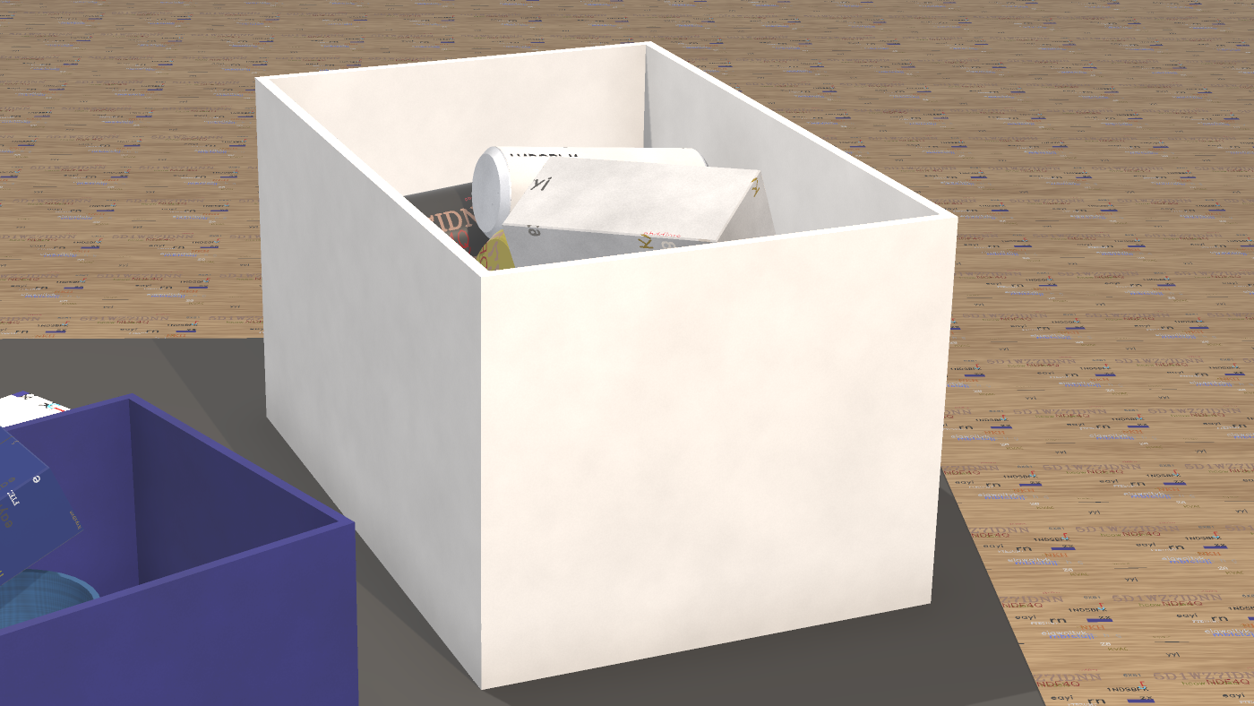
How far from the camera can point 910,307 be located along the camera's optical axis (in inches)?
51.26

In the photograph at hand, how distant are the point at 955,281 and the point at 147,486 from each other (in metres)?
2.511

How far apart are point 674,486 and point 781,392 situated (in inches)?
2.85

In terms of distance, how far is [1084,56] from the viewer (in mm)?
4947

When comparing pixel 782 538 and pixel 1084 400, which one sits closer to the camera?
pixel 782 538

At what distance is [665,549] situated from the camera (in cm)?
129.1

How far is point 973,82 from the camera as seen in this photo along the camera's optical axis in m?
4.749

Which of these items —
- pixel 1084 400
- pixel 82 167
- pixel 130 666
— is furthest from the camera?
pixel 82 167

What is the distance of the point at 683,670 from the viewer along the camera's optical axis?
1298 mm

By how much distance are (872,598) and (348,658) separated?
30.8 centimetres

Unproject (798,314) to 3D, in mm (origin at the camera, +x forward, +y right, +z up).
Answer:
(1275, 86, 20)

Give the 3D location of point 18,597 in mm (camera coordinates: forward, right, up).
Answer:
(1189, -285, -114)

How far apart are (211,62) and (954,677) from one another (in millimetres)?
3677

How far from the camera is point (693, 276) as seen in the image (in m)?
1.243

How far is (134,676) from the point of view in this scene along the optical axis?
1.117m

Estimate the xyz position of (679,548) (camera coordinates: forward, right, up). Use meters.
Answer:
(1.295, 0.027, -0.100)

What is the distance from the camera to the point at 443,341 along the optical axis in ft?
4.126

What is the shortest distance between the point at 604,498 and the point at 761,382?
9.9 cm

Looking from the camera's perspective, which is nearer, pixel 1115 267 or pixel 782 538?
pixel 782 538

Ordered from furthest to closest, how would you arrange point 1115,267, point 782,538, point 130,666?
point 1115,267
point 782,538
point 130,666

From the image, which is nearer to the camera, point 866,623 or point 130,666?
point 130,666

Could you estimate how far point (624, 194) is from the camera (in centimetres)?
130.7

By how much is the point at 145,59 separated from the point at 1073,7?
1.931m
